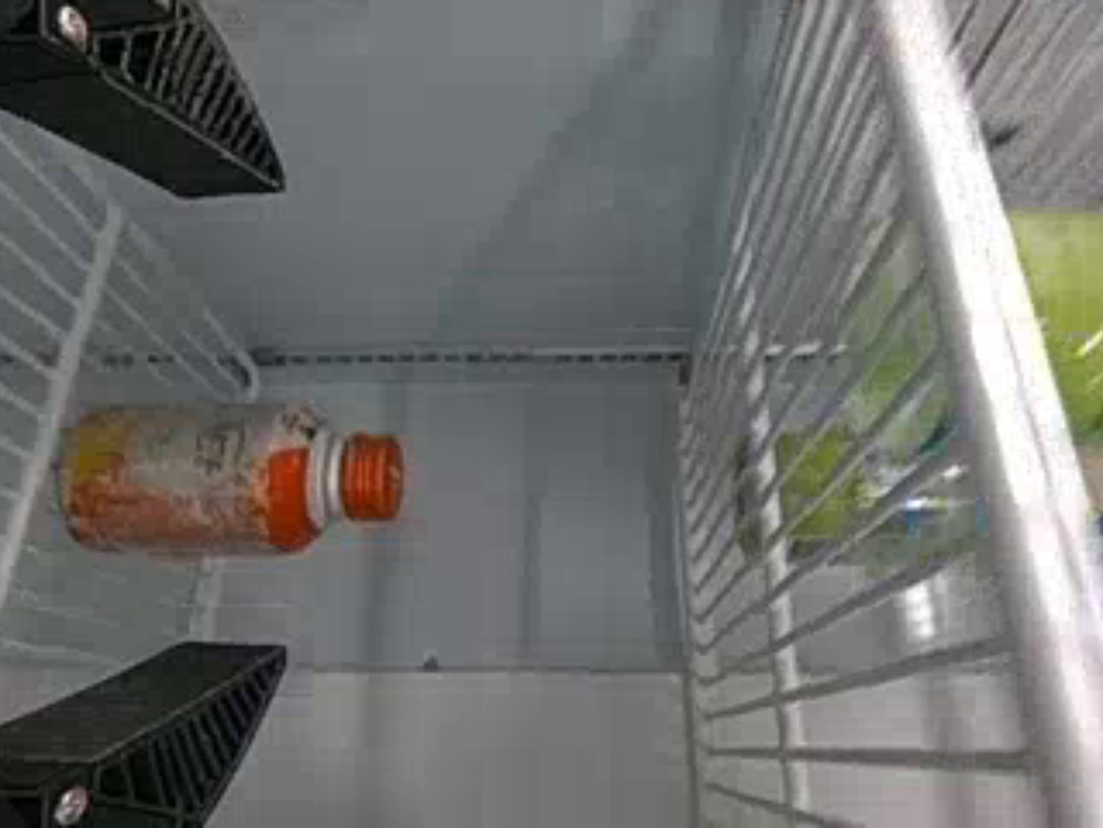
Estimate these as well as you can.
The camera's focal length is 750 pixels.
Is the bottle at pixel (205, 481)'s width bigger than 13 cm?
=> No.
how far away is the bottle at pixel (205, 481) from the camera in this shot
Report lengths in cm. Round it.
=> Approx. 29 cm.
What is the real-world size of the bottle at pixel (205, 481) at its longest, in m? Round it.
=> Approx. 0.13 m.
